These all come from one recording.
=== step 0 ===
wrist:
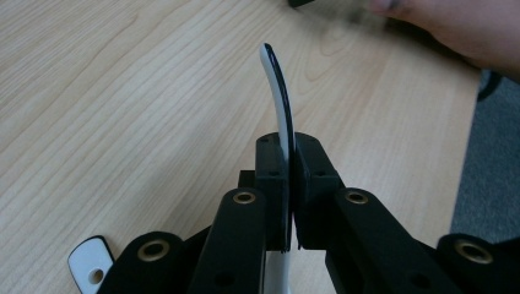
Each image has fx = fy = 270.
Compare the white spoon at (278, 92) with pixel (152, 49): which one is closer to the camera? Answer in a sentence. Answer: The white spoon at (278, 92) is nearer.
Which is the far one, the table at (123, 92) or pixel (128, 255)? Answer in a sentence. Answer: The table at (123, 92) sits farther back.
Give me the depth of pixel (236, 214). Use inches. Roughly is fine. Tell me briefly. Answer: Approximately 3 in.
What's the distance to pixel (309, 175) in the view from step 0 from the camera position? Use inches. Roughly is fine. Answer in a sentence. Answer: Its depth is about 3 in.
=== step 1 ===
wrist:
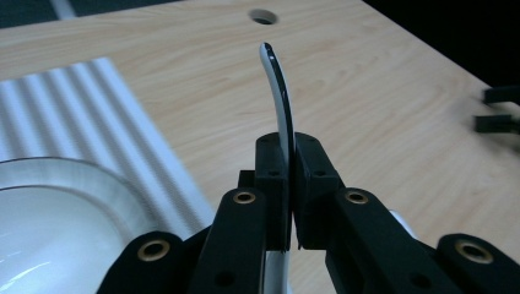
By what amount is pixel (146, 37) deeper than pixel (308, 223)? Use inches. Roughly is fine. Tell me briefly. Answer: 11 in.
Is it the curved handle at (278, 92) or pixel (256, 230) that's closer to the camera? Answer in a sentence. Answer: The nearer one is pixel (256, 230).
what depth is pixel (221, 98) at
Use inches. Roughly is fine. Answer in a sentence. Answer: I'd say 12 in.
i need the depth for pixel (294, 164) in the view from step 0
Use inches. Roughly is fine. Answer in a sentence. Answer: I'd estimate 4 in.
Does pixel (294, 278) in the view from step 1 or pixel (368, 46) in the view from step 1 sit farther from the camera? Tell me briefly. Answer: Probably pixel (368, 46) in the view from step 1.
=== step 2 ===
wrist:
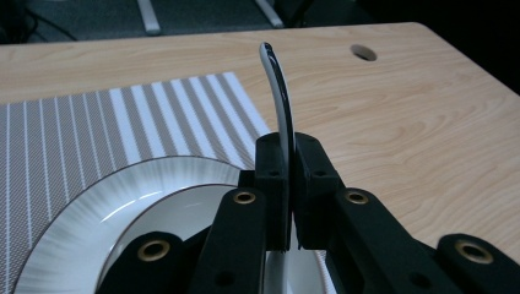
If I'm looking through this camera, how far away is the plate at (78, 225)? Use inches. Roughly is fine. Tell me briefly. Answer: Approximately 7 in.
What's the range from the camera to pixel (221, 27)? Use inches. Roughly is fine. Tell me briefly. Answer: Estimated at 58 in.
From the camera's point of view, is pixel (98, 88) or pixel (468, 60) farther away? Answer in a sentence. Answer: Pixel (468, 60) is more distant.
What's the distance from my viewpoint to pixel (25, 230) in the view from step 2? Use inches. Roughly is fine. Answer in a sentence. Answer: Its depth is about 8 in.
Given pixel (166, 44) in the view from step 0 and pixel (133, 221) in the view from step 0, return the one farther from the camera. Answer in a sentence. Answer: Pixel (166, 44) in the view from step 0, it's more distant.
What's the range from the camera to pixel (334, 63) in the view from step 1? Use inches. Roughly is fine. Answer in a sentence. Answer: That's 16 in.
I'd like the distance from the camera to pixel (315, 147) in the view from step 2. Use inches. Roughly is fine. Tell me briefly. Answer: Depth: 4 in.
